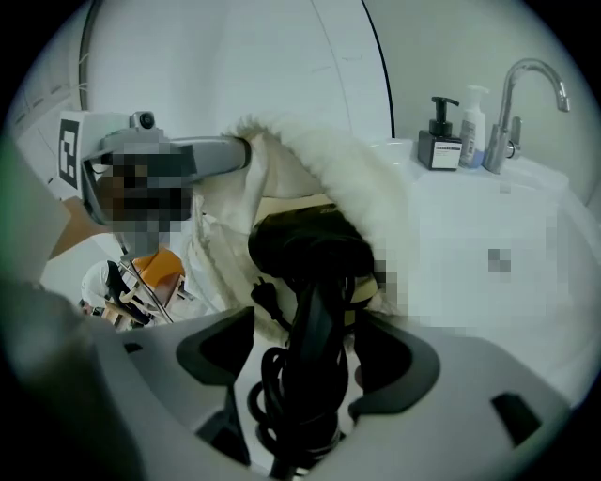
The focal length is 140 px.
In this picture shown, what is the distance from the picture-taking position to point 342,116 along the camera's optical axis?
266 mm

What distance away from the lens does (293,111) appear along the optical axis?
0.947ft

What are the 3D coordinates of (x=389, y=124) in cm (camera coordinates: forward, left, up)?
(24.3, -20.0, 26.8)

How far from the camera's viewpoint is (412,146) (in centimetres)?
23.9

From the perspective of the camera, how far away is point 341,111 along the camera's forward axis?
0.848 feet

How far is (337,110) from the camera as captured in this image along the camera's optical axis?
25.9 centimetres

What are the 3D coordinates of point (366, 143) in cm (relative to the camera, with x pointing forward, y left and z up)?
(29.5, -15.9, 24.2)

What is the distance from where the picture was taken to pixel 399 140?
0.25 metres

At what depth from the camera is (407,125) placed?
255 mm

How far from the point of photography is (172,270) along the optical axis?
1.19 metres

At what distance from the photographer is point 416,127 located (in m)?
0.25
